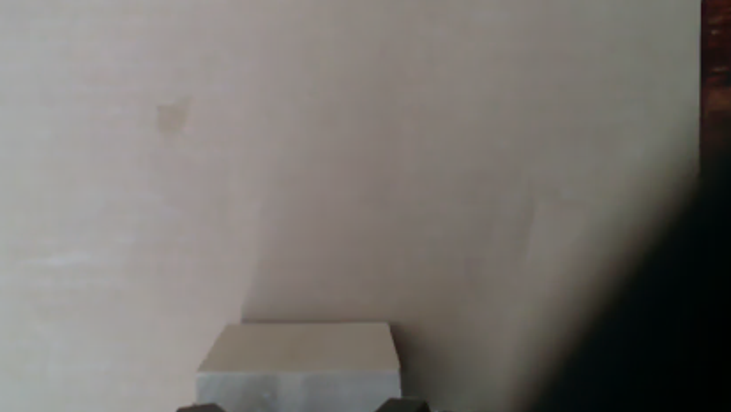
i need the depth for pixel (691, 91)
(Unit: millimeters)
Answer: 287 mm
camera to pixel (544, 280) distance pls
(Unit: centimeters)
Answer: 29.1 cm
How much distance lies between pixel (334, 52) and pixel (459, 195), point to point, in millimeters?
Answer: 68 mm
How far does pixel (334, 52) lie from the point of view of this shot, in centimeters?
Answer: 28.5 cm
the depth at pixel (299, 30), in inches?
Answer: 11.2 in
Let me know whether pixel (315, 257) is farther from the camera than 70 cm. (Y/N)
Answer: N
